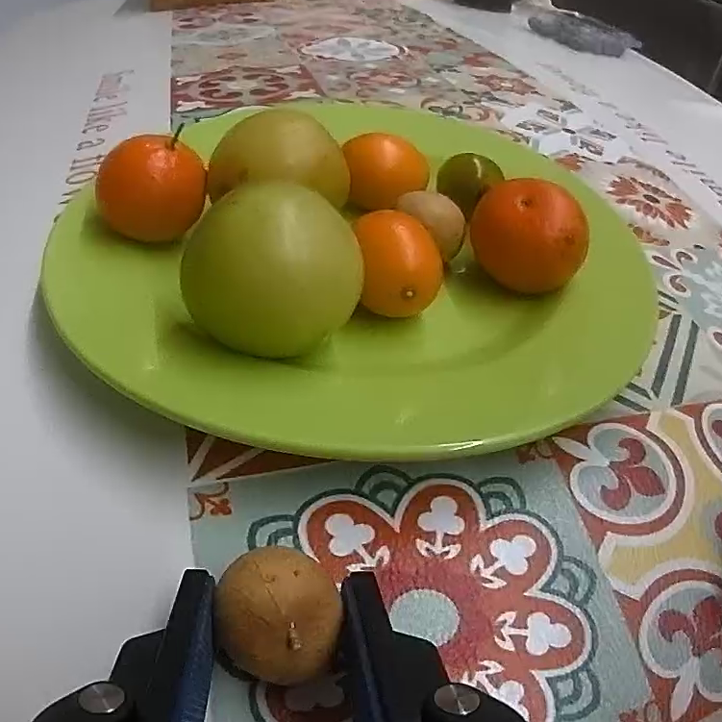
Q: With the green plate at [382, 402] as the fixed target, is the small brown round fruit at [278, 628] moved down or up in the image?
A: up
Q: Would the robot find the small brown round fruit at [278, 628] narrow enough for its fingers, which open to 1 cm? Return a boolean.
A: false
